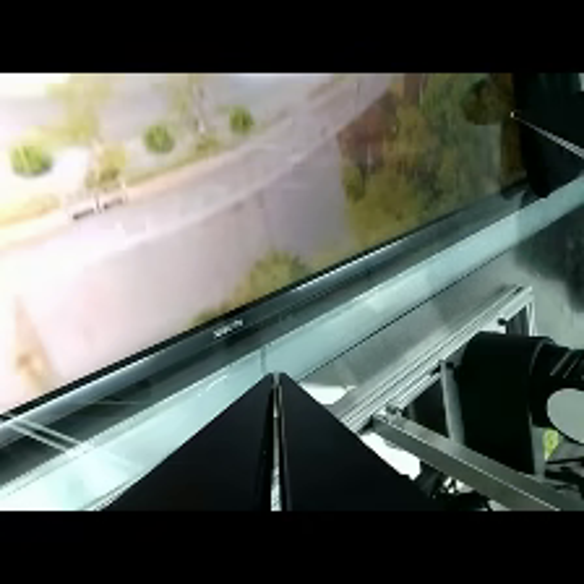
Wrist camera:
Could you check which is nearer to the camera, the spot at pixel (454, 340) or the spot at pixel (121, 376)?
the spot at pixel (121, 376)
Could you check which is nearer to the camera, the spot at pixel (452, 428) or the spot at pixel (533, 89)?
the spot at pixel (452, 428)
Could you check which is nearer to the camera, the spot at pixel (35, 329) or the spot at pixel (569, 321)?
the spot at pixel (35, 329)
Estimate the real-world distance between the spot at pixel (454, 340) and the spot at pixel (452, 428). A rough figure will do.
90 millimeters
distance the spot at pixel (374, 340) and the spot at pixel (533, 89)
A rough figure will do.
435 millimeters
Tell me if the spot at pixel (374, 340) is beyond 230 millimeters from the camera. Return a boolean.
true
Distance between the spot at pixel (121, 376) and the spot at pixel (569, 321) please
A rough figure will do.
788 millimeters
